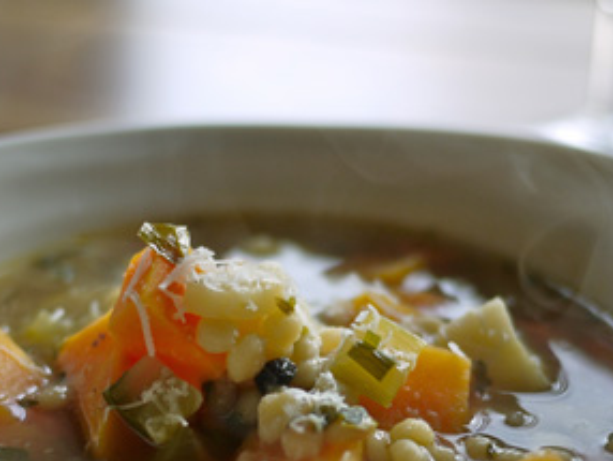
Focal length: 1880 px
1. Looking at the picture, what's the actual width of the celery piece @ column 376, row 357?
0.6 in
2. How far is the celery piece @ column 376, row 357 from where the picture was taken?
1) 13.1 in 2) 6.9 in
1
